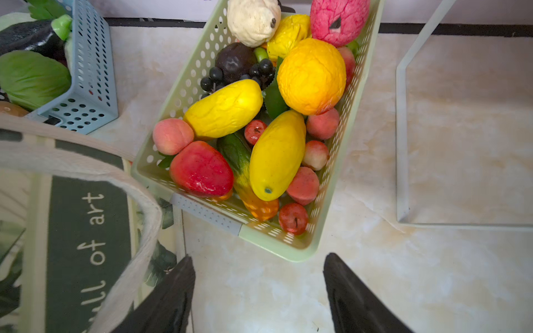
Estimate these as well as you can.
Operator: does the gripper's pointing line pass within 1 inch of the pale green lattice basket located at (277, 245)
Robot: nope
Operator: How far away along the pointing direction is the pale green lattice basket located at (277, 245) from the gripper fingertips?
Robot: 1.8 inches
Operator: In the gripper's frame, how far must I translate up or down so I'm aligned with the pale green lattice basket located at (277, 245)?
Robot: 1.7 inches down
